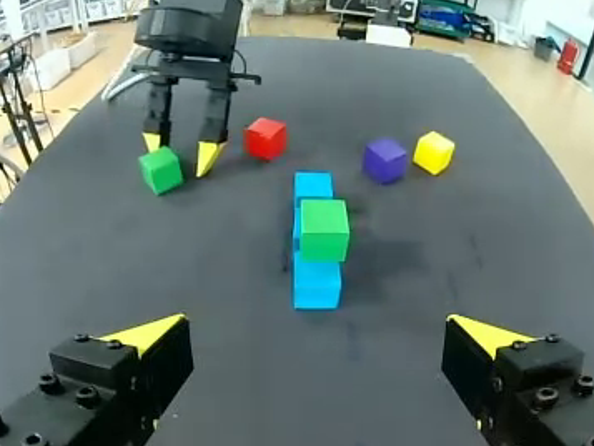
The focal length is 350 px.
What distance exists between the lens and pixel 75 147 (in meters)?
0.37

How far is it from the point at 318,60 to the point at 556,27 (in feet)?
17.07

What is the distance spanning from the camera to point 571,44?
2.96 meters

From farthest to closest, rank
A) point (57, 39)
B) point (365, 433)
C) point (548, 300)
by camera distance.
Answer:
point (57, 39) → point (548, 300) → point (365, 433)

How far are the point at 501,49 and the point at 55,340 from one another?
470.7cm

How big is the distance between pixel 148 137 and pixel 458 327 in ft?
1.06

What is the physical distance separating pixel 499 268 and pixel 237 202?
0.788 ft

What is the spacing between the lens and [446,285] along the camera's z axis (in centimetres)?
25.6

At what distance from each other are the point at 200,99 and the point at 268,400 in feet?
1.29

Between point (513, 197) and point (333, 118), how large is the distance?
234 millimetres

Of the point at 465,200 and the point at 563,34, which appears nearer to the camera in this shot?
the point at 465,200

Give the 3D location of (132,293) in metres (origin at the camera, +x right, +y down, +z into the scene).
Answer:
(-0.125, 0.055, 0.243)

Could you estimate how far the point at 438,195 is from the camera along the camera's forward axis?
330 mm

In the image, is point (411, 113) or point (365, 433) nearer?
point (365, 433)

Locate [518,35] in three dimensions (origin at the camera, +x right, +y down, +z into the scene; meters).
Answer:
(2.903, -2.465, 3.494)

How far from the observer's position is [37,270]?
0.810ft

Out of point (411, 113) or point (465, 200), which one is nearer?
point (465, 200)

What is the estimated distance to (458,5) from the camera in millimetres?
3280

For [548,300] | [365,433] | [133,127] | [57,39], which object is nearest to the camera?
[365,433]

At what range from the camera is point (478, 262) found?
0.27m

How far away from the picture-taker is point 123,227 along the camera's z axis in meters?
0.29

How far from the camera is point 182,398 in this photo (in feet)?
0.63

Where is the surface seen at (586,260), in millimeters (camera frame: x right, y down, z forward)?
(291, 45, 267)
